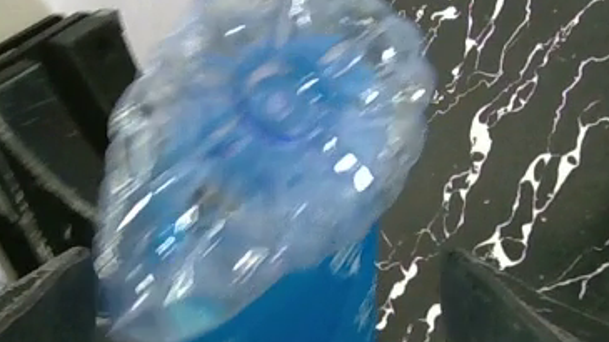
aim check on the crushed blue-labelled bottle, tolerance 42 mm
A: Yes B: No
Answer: A: Yes
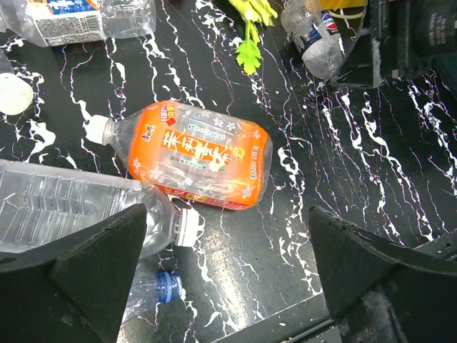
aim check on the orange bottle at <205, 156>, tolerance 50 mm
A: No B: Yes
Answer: A: No
